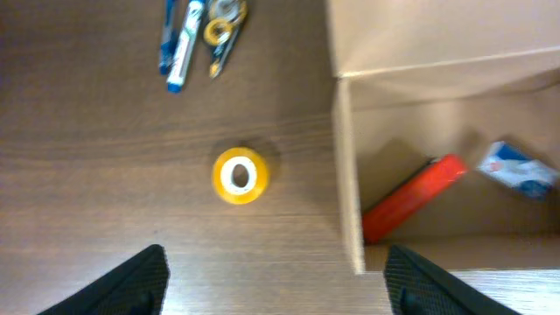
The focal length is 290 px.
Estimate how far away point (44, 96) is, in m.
0.35
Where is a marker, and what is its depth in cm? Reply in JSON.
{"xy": [184, 46], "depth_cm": 30.8}
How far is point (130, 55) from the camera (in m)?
0.33
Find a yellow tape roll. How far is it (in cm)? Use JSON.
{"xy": [241, 157], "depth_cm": 28.7}
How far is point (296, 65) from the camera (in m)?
0.30
